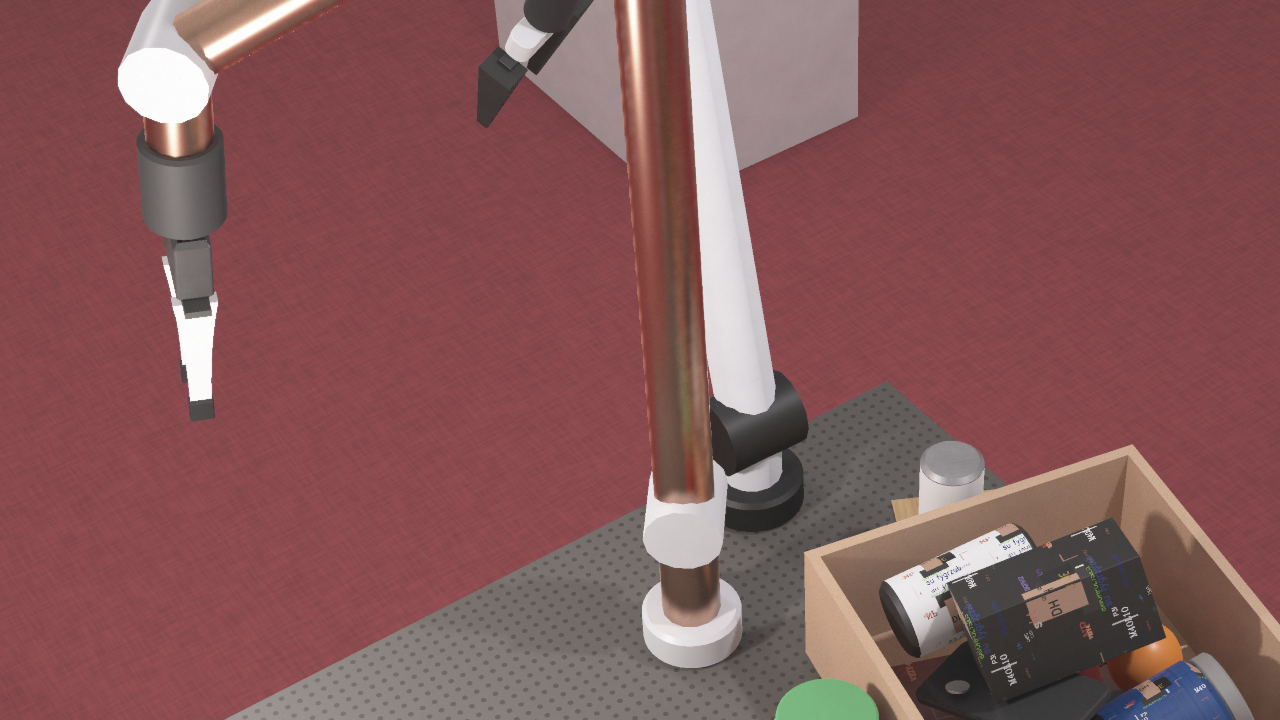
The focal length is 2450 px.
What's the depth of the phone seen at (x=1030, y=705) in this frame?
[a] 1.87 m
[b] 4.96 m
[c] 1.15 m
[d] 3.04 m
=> [a] 1.87 m
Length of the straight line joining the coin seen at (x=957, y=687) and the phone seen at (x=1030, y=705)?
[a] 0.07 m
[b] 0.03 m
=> [a] 0.07 m
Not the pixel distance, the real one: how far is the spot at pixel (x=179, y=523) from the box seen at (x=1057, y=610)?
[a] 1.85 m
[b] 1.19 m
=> [a] 1.85 m
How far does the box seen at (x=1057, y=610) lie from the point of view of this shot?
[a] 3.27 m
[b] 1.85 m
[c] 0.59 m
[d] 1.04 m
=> [b] 1.85 m
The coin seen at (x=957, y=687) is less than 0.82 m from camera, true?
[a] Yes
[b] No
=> [b] No
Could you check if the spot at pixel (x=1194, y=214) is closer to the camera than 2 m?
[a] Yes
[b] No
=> [b] No
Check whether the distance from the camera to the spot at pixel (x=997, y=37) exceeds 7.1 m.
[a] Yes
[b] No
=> [b] No
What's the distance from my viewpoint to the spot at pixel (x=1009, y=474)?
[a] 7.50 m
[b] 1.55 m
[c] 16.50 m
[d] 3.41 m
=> [d] 3.41 m
